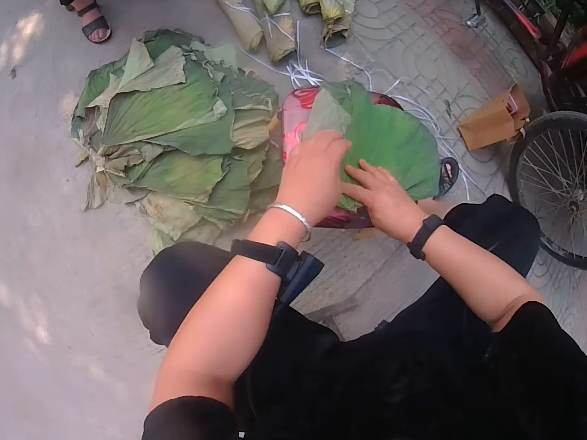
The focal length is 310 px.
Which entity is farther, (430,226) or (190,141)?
(190,141)

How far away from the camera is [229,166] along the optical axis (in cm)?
71.0

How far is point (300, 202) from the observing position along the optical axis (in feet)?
1.216

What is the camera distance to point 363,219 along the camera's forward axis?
21.61 inches

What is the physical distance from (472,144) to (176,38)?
990mm

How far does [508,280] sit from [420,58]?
0.882 metres

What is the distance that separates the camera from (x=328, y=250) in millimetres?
872

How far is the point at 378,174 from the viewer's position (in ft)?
1.674

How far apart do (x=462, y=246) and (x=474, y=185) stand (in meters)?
0.654

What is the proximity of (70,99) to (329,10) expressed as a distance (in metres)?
0.872

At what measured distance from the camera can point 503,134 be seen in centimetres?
79.6

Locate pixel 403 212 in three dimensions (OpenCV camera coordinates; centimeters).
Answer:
(17.0, -1.0, 45.1)

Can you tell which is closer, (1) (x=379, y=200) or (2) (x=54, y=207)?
(1) (x=379, y=200)

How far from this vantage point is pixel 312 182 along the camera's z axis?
37.2cm

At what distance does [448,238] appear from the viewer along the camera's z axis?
41.5cm

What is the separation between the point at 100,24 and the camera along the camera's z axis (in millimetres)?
747

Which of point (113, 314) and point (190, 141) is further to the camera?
point (113, 314)

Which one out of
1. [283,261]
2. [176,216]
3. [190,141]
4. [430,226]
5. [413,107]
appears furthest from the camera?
[413,107]

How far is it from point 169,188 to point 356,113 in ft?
1.482

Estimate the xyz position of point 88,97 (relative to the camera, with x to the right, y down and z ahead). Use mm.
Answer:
(-583, -354, 690)

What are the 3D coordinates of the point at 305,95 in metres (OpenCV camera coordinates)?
(0.029, -0.237, 0.557)

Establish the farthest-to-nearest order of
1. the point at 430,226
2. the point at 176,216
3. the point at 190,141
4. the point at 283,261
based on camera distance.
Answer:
the point at 176,216 > the point at 190,141 > the point at 430,226 > the point at 283,261

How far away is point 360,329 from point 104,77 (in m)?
1.076
